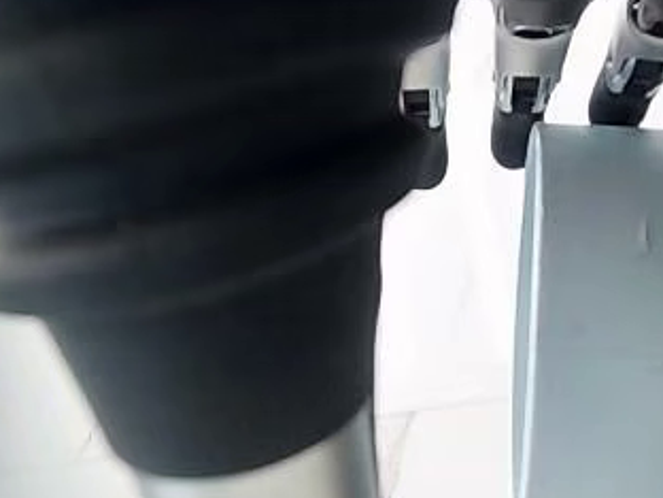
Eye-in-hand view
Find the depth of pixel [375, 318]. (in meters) Roughly 0.065 m.
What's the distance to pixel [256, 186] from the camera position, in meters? Roughly 0.051 m.
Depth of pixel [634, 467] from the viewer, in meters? Roughly 0.102 m.
